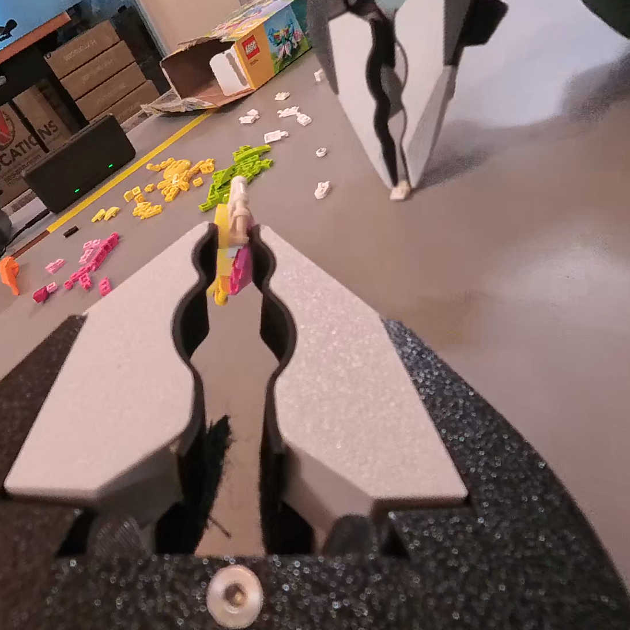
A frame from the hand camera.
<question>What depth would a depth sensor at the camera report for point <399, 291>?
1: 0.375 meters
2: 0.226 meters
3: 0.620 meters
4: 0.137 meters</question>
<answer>2</answer>
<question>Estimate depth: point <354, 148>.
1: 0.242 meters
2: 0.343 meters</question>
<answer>2</answer>
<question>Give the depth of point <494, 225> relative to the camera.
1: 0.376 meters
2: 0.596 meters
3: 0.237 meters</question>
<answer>3</answer>
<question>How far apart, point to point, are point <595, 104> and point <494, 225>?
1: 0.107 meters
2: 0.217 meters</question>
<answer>1</answer>
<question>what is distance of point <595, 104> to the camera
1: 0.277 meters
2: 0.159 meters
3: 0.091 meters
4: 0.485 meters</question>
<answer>1</answer>
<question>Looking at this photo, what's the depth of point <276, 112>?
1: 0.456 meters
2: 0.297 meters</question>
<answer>1</answer>
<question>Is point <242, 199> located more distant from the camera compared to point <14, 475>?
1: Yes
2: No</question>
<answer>1</answer>
